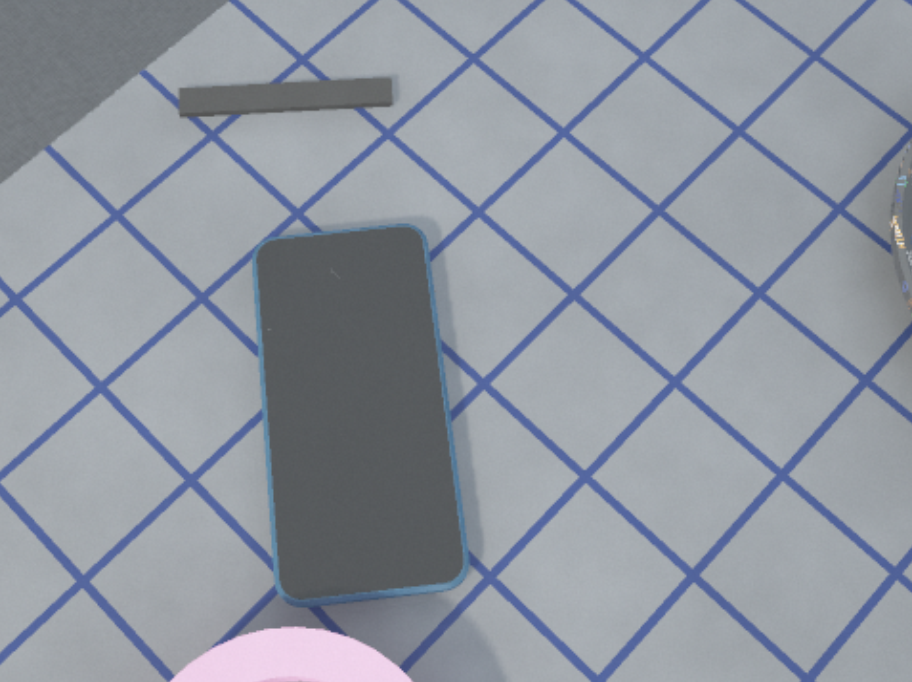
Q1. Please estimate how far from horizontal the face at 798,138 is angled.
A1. approx. 0 degrees

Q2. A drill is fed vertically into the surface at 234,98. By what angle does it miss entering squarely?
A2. approx. 0 degrees

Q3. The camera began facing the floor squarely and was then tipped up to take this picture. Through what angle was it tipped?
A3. approx. 20 degrees

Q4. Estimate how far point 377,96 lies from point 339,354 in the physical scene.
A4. approx. 11.5 cm

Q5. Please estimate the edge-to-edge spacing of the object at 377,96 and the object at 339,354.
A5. approx. 5.7 cm

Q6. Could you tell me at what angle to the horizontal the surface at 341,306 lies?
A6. approx. 0 degrees

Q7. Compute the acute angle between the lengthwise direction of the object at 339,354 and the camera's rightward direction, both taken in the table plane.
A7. approx. 83 degrees

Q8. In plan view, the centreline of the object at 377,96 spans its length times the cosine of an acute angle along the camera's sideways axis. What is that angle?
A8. approx. 4 degrees

